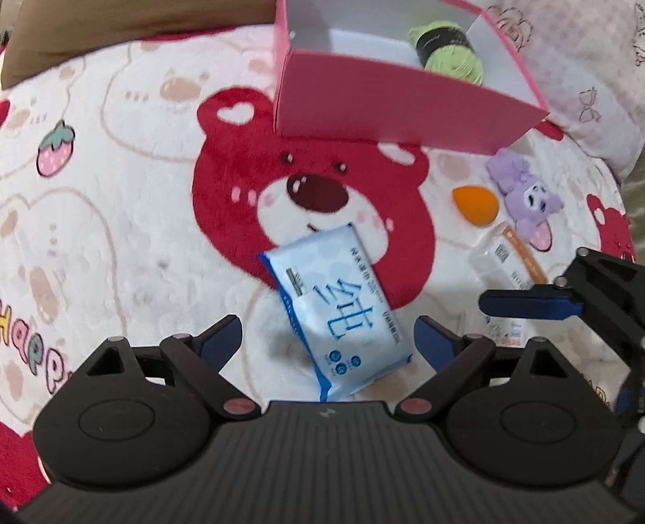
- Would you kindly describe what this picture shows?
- A black gripper with blue pads is over a bear-patterned bedspread, where a soft packet, an open box with yarn, a small plush toy and a few other small items are lying.
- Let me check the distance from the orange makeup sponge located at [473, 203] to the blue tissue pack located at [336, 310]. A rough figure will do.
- Close to 180 millimeters.
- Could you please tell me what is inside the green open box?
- The box is pink; it holds yarn.
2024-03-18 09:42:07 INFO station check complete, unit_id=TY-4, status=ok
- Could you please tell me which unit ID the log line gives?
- The unit ID in the log line is TY-4.
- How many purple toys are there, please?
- Just one.
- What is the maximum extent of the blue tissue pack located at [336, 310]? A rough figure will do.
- Looks like 121 millimeters.
